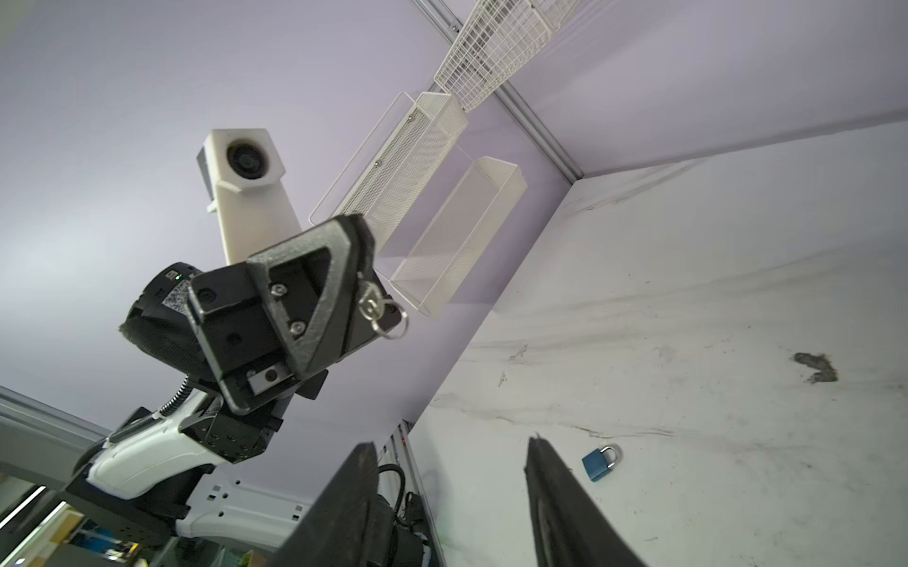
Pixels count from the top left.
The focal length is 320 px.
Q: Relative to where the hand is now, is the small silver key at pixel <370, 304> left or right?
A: left
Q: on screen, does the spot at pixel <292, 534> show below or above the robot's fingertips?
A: below
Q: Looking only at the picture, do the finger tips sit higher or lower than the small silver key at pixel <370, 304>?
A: lower
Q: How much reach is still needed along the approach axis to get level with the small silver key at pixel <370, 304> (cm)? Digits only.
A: 6.1
